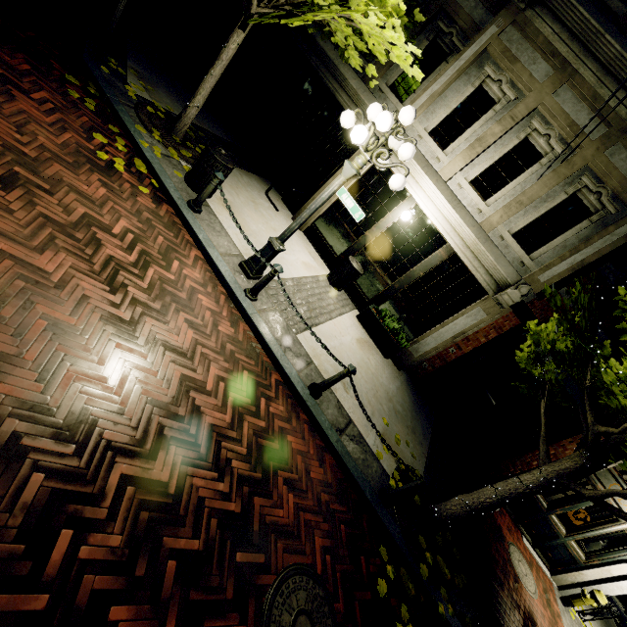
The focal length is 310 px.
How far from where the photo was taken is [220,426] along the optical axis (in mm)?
3760

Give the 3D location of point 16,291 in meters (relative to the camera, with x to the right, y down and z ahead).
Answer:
(-2.82, -0.21, 2.97)

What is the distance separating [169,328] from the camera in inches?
159

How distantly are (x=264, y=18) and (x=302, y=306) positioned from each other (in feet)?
15.1

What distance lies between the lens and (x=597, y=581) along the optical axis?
779cm

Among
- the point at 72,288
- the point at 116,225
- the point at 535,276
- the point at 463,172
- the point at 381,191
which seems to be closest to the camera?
the point at 72,288

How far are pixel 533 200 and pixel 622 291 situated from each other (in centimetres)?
391

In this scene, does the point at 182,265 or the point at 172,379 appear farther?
the point at 182,265

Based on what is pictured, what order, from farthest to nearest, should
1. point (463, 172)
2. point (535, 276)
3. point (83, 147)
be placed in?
point (463, 172), point (535, 276), point (83, 147)

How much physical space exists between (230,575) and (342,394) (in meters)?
3.39

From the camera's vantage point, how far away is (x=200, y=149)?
749cm

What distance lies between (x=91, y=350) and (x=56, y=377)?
416 mm

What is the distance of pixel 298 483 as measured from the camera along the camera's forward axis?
412 cm

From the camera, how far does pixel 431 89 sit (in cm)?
745

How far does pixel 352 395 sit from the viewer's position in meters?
6.15

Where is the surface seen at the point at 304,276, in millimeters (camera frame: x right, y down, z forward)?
(-230, -906, 7734)

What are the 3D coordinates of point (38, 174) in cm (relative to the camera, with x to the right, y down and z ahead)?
(-343, -173, 391)

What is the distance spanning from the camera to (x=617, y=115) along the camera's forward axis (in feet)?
20.1

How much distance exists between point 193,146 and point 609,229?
9.18m

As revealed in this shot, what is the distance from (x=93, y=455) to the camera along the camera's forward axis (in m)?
2.69

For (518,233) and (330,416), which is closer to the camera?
(330,416)

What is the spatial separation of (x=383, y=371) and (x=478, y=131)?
241 inches
